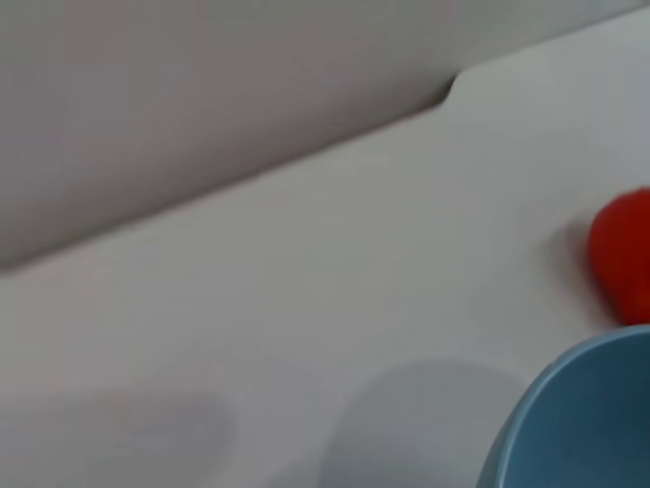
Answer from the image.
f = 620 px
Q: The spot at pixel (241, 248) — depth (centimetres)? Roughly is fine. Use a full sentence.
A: From the lens, the spot at pixel (241, 248) is about 33 cm away.
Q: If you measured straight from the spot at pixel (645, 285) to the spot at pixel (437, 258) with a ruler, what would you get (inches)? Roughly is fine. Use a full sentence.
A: The vector from the spot at pixel (645, 285) to the spot at pixel (437, 258) has a length of 4 in.
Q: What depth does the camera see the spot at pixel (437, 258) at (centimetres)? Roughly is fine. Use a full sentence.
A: Looking through the camera, the spot at pixel (437, 258) is about 35 cm away.
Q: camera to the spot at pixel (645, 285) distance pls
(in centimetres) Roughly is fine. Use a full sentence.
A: Along the camera's viewing axis, the spot at pixel (645, 285) is 34 cm out.
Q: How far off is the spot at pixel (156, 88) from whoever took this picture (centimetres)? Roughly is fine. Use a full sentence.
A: From where the picture was taken, the spot at pixel (156, 88) is about 30 cm away.
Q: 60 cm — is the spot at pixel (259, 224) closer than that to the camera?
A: yep
